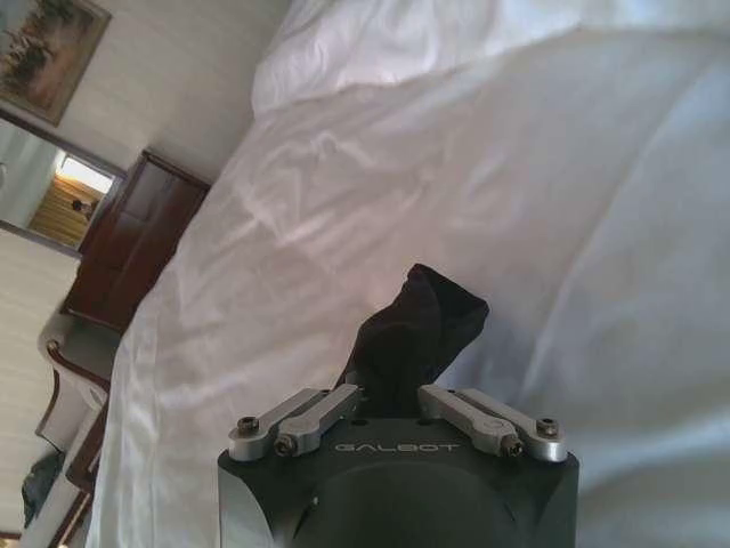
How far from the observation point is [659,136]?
0.24 meters

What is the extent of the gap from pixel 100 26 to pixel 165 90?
1.641 ft

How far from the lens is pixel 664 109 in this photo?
9.59 inches

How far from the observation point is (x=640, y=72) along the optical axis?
266 mm

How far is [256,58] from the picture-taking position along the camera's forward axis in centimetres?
317.3

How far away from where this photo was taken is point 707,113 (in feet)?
0.74

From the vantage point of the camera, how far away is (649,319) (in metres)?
0.20

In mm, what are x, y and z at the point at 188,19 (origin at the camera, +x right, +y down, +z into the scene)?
(-1154, -1741, 2978)

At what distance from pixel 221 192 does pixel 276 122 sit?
315mm

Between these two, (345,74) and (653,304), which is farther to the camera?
(345,74)

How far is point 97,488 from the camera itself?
3.126 ft

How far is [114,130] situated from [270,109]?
88.97 inches

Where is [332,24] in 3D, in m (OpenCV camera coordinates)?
(-0.046, -0.425, 0.742)

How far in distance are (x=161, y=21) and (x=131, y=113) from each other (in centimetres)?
63.5

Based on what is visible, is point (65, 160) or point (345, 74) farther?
point (65, 160)

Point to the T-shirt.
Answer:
[416,332]

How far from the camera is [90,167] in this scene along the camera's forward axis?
2992mm

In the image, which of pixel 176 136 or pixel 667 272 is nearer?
pixel 667 272
